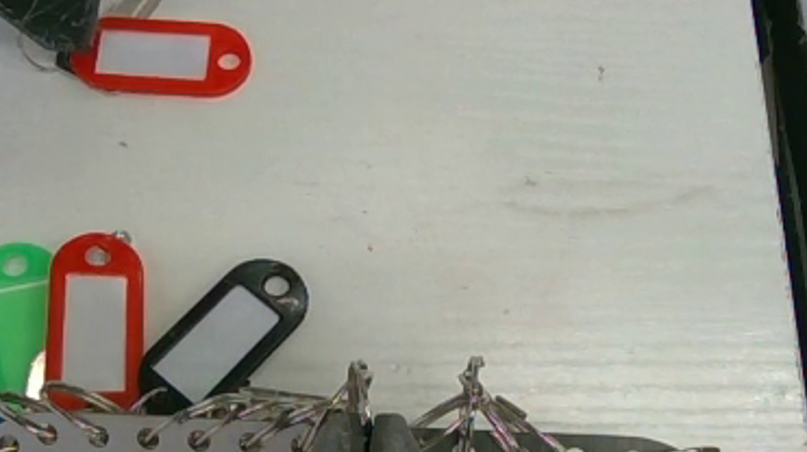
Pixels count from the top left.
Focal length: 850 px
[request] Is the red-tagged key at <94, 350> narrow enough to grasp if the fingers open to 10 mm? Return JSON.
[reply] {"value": false}
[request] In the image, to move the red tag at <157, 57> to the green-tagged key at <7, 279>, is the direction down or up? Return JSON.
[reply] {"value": "down"}
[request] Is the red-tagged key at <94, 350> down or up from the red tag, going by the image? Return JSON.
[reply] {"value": "down"}
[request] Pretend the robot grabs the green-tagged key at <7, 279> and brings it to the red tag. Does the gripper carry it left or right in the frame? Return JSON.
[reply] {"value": "right"}
